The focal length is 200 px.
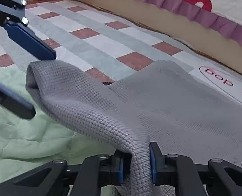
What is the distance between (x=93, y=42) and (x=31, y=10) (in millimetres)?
451

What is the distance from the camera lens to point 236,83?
44.5cm

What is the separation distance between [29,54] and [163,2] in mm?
420

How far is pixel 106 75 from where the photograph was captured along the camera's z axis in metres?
0.408

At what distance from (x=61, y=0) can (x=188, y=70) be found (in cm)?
75.2

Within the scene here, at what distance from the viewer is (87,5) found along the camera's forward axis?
0.821 metres

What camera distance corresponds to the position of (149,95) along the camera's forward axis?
0.352 m

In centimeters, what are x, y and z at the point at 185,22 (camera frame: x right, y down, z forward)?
(18.9, -22.8, 55.0)

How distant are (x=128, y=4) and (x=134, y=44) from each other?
0.240m

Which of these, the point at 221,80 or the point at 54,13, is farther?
the point at 54,13

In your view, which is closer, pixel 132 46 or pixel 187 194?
pixel 187 194

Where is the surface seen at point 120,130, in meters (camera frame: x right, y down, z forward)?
(0.000, 0.018, 0.110)

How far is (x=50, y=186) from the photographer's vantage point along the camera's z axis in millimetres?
67

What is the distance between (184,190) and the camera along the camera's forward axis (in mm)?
62

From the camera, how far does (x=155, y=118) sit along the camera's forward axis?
0.976ft

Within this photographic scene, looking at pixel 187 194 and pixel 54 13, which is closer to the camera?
pixel 187 194

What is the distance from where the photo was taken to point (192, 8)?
1.678ft
